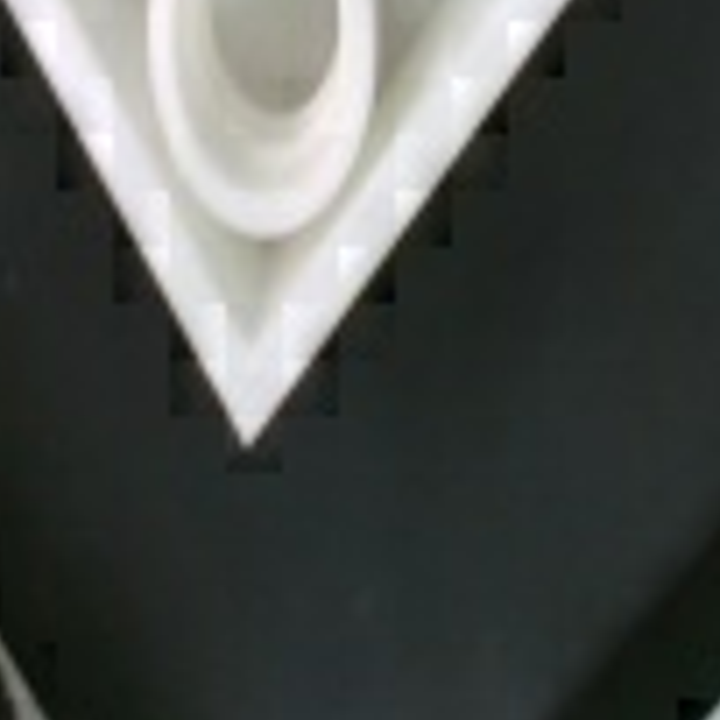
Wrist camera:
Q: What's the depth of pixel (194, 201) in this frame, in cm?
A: 17.3 centimeters
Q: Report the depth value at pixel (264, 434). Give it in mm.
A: 203 millimeters
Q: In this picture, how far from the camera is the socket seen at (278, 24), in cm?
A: 18.6 centimeters
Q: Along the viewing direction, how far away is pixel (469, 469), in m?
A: 0.204 meters
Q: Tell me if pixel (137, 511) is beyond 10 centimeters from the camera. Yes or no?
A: yes
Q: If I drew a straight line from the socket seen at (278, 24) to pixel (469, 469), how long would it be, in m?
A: 0.057 meters
